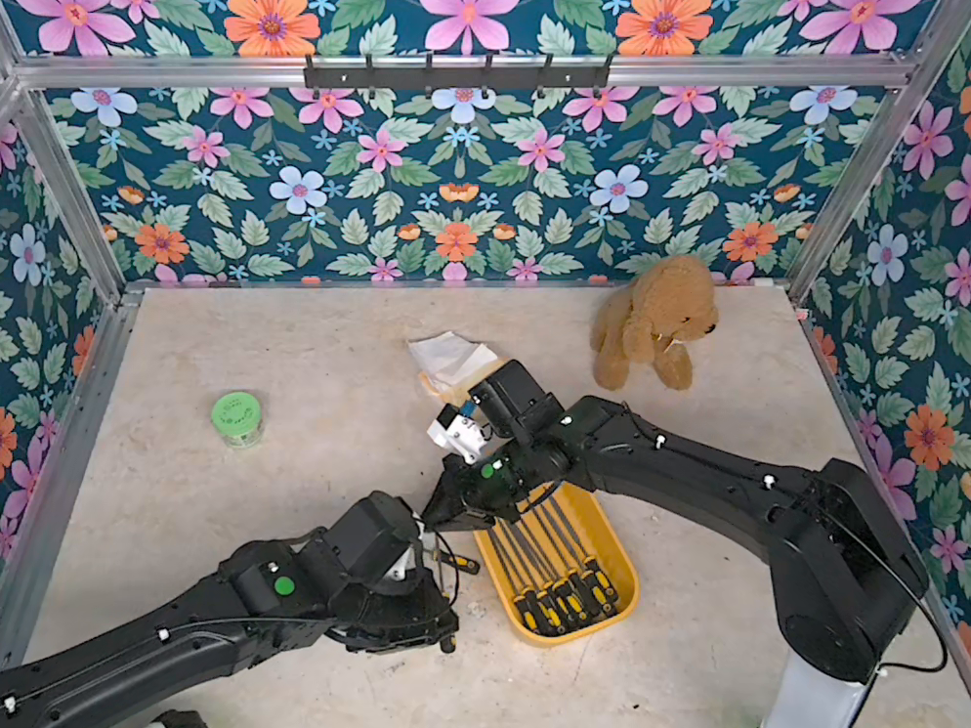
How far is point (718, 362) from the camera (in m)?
1.127
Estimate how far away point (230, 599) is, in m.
0.535
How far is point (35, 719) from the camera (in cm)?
43.4
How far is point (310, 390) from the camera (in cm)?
110.3
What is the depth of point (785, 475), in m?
0.526
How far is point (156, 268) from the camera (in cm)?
124.8
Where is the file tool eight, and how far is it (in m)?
(470, 567), 0.900 m
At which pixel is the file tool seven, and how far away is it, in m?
(527, 596), 0.877 m
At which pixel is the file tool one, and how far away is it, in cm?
(600, 582), 88.5 cm
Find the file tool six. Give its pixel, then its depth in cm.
(542, 598), 87.8 cm
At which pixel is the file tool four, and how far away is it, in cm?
(567, 593), 86.9 cm
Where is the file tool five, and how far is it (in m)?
(551, 594), 0.880 m
